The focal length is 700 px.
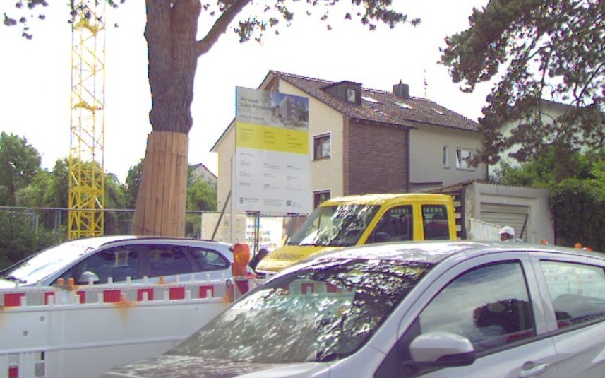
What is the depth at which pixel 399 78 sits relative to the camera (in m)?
44.7

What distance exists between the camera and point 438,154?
133 ft

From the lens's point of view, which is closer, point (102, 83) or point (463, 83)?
point (463, 83)

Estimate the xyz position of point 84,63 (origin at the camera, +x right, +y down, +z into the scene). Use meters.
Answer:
(-13.62, -7.48, 42.42)

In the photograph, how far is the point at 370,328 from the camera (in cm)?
446

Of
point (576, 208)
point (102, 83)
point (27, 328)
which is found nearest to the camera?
point (27, 328)

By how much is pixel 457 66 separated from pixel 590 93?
20.7ft

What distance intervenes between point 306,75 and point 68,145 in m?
15.6

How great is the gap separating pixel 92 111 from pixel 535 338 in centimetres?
4225

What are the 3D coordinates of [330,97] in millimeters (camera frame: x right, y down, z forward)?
(1372, -4453, 35851)

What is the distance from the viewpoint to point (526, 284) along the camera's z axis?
4.01 m

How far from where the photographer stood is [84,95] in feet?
140

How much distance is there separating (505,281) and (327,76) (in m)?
38.2

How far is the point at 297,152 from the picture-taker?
15.6 meters

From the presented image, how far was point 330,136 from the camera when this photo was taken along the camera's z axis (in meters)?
35.0

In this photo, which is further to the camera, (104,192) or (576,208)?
(104,192)

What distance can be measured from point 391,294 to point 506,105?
69.2ft

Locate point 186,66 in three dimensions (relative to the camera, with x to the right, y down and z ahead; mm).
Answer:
(-2068, -2085, 12237)

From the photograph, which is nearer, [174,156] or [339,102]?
[174,156]

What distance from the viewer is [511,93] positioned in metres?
24.4

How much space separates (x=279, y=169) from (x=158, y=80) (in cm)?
404

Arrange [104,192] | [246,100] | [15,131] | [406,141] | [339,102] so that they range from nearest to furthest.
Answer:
[246,100], [339,102], [406,141], [104,192], [15,131]

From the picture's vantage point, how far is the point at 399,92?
4462 cm
